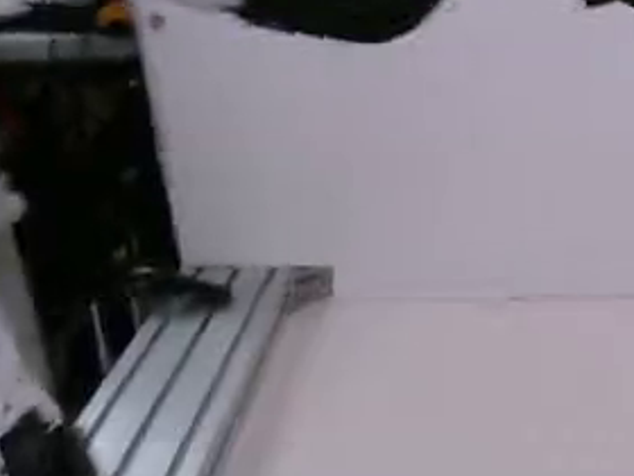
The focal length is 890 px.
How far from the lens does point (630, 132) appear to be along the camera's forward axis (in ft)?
2.641

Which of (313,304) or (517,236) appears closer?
(517,236)

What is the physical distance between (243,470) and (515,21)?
449 millimetres

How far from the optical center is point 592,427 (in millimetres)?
709

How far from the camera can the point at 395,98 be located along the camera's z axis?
838 millimetres

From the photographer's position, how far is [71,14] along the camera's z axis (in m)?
1.770

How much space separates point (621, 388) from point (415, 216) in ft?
0.871

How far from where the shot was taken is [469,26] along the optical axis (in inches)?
31.24

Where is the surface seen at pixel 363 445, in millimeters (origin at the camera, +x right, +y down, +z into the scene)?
(39, 169, 729)

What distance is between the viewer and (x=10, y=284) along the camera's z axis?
4.154 feet

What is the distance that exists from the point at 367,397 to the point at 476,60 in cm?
32.1

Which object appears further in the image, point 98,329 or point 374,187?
point 98,329

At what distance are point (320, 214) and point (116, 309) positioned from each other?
85.3 centimetres

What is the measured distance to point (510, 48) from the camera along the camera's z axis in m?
0.795

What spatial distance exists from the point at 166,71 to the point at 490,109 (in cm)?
30.8

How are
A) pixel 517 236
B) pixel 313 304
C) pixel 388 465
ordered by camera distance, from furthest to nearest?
1. pixel 313 304
2. pixel 517 236
3. pixel 388 465

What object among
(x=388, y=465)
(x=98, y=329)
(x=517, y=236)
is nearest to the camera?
(x=388, y=465)

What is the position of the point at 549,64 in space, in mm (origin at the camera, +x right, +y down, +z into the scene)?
(212, -159, 794)

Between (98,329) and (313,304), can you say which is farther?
(98,329)

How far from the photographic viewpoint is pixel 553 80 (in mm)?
799

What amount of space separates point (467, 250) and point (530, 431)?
22.9 centimetres

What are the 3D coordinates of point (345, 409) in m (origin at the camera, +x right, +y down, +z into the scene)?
(0.026, 0.148, 0.776)

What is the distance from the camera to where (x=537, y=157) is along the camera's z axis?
0.834 meters
